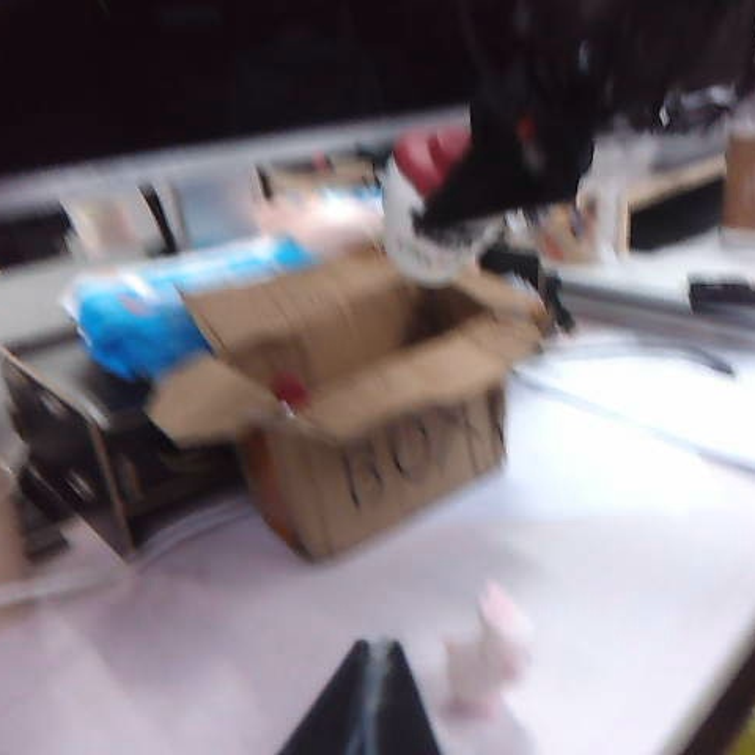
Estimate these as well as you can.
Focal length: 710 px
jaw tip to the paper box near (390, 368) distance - 37 cm
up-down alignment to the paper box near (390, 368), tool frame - down by 14 cm
